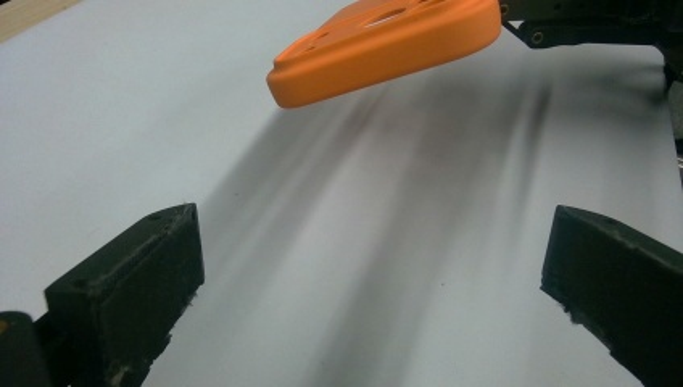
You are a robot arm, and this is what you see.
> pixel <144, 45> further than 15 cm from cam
yes
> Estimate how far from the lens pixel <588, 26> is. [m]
around 0.164 m
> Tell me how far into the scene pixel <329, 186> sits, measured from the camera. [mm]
around 216 mm
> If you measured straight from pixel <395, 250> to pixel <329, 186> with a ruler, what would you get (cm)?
around 5.7 cm
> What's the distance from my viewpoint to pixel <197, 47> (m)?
around 0.290 m
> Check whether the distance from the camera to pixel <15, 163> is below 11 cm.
no
